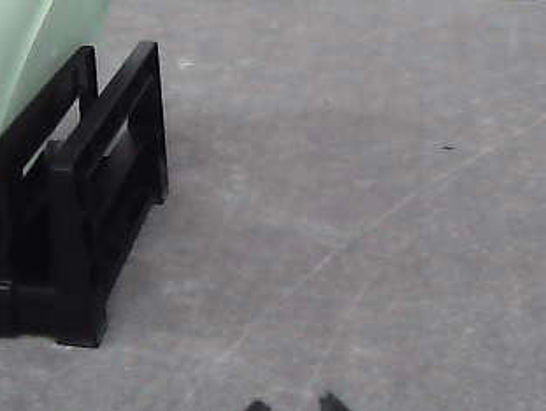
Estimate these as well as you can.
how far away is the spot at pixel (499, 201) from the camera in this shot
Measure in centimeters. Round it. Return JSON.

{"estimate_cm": 40}

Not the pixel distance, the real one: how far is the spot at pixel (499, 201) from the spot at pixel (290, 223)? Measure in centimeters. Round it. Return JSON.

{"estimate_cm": 11}

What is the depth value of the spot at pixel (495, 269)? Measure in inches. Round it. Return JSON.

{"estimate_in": 14}

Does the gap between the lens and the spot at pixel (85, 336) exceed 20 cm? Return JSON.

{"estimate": true}

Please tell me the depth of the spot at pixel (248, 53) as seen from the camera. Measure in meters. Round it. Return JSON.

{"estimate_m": 0.57}

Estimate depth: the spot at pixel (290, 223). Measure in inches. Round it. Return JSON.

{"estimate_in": 15}

